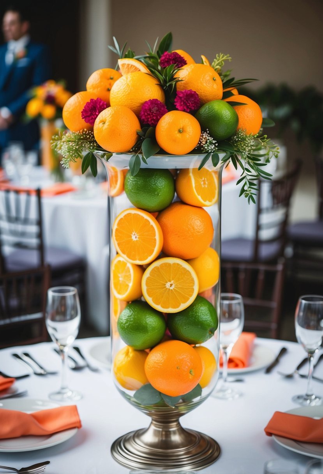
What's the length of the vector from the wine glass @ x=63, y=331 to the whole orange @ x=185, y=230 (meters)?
About 0.381 m.
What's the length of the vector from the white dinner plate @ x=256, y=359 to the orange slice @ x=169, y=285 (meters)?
About 0.459 m.
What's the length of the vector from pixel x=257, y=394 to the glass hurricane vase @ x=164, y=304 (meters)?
About 0.349 m.
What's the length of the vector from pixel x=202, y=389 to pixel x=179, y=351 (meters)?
About 0.089 m.
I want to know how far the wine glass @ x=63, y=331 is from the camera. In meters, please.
1.631 m from the camera.
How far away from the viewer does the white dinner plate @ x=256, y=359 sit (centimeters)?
Somewhere near 175.9 cm.
